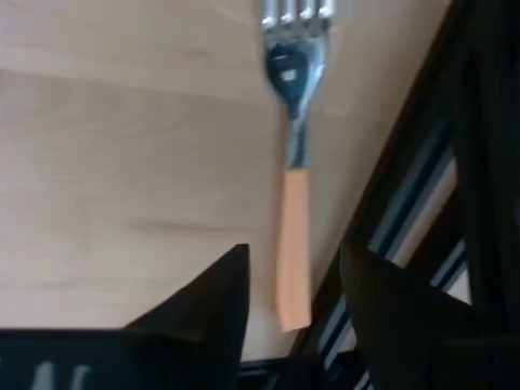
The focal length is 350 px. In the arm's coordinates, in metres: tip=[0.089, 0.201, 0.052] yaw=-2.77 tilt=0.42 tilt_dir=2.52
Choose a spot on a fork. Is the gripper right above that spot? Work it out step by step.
Fork: pixel (296, 20)
Going straight down, the gripper lands at: (254, 158)
Offset right in the image ≈ 0.015 m
Offset up in the image ≈ 0.053 m
Image right, in the arm's axes = (cos(yaw), sin(yaw)) = (cos(-2.77), sin(-2.77)) = (-0.932, -0.363)
Image up, in the arm's axes = (-sin(yaw), cos(yaw)) = (0.363, -0.932)
Move = offset right × image right + offset up × image up = 0.015 × (-0.932, -0.363) + 0.053 × (0.363, -0.932) = (0.005, -0.055) m
Goal = tip + move = (0.089, 0.201) + (0.005, -0.055) = (0.094, 0.146) m
Length of the move = √(0.005² + (-0.055)²) = 0.055 m
Lined up (within 0.02 m)? 0.055 ≥ 0.02, so no
